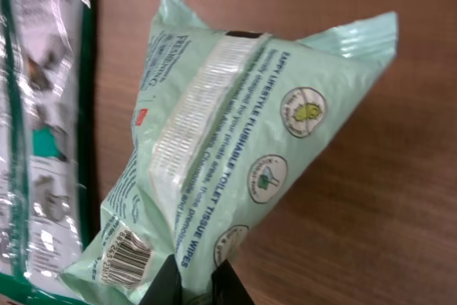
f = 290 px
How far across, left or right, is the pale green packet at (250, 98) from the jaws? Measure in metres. 0.014 metres right
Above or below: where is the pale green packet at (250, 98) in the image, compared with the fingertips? above
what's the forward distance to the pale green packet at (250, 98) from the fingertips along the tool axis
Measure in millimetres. 7 millimetres
